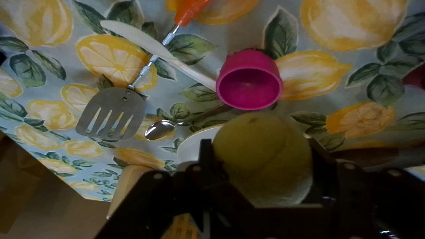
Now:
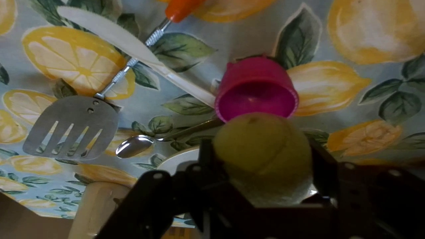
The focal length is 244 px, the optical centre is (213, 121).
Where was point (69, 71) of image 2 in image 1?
[108, 68]
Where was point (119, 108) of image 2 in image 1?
[146, 97]
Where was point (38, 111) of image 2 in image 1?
[86, 101]
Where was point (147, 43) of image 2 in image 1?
[163, 43]
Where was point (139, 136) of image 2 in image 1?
[163, 121]
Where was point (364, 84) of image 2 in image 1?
[346, 69]
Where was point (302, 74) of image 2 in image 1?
[289, 62]
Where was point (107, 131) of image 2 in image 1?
[137, 116]
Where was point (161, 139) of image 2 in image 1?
[181, 123]
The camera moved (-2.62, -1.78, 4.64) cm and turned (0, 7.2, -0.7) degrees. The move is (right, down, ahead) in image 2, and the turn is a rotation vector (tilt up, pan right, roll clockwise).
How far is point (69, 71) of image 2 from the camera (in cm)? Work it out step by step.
Same point in image 1: (108, 68)
Lens distortion: small
Corrected for the turn = (108, 68) rotated by (0, -7.2, 0.7) degrees = (70, 63)
Disparity in y = 63 - 71 = -8 px, too small to triangulate
Depth by eye: about 19.9 cm
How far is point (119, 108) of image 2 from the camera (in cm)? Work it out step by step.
Same point in image 1: (146, 97)
Lens distortion: small
Corrected for the turn = (146, 97) rotated by (0, -7.2, 0.7) degrees = (112, 95)
Disparity in y = 95 - 108 = -13 px
Pixels from centre = 95 - 121 = -26 px
Depth = (focal length * move down - pixels from centre * move ahead) / disparity = (244 * (-1.78) - (-26) * 4.64) / (-13) = (-434.32 - (-120.64)) / (-13) = -313.68 / (-13) = 24.1 cm
